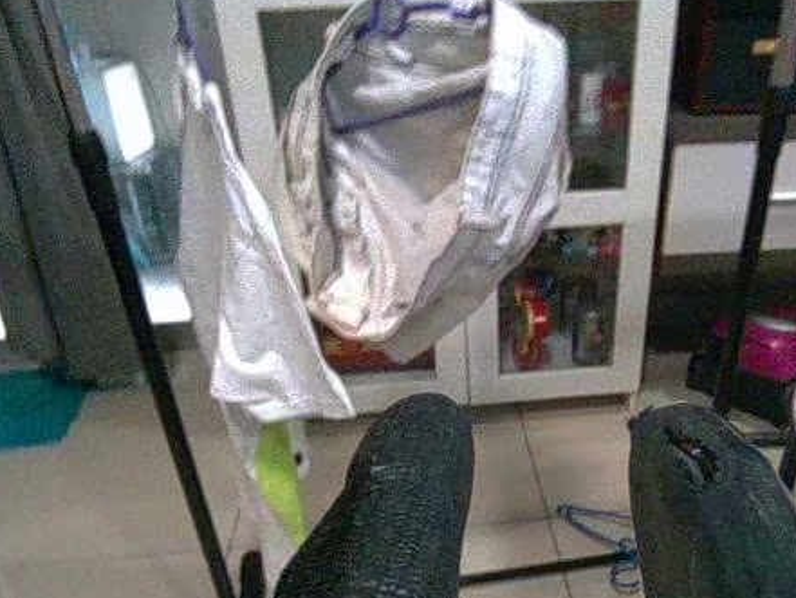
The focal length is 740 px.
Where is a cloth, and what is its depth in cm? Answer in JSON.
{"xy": [410, 215], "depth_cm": 70.8}
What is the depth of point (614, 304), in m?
1.384
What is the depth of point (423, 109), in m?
0.669
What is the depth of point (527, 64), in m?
0.568
